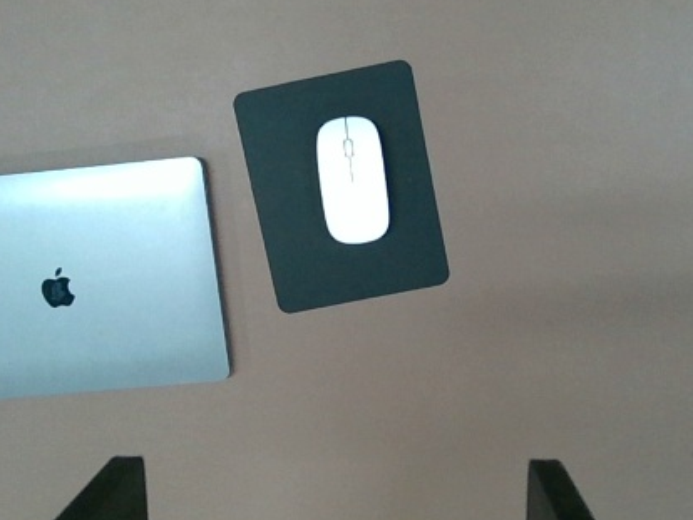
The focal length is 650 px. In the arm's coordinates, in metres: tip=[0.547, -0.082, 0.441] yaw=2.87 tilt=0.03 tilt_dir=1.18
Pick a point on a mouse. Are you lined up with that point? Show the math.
Mouse: at (355, 198)
Spot straight below the gripper: (367, 260)
Error right in the picture ≈ -0.009 m
Error up in the picture ≈ 0.059 m
Picture right, in the arm's axes = (cos(yaw), sin(yaw)) = (cos(2.87), sin(2.87)) = (-0.963, 0.268)
Picture up, in the arm's axes = (-sin(yaw), cos(yaw)) = (-0.268, -0.963)
Move = error right × picture right + error up × picture up = -0.009 × (-0.963, 0.268) + 0.059 × (-0.268, -0.963) = (-0.007, -0.059) m
Target = tip + move = (0.547, -0.082) + (-0.007, -0.059) = (0.540, -0.141) m
Distance to move = √((-0.007)² + (-0.059)²) = 0.059 m
Lined up (within 0.02 m)? 0.059 ≥ 0.02, so no
